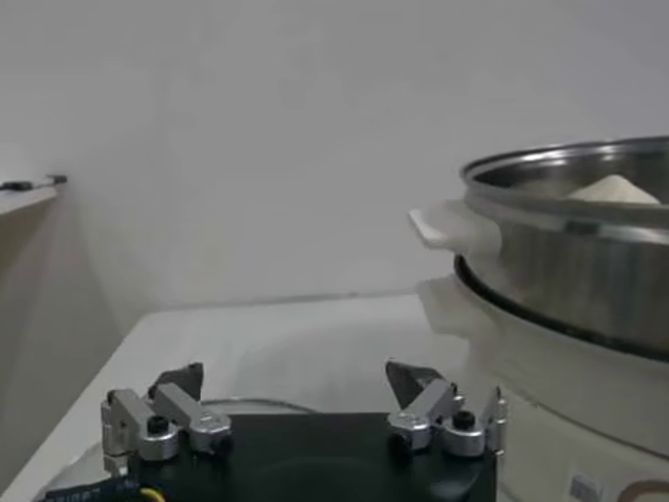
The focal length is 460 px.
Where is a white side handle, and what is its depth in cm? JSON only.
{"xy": [459, 232], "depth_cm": 29.4}
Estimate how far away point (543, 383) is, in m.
0.271
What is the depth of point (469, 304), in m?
0.312
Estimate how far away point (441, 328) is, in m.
0.310
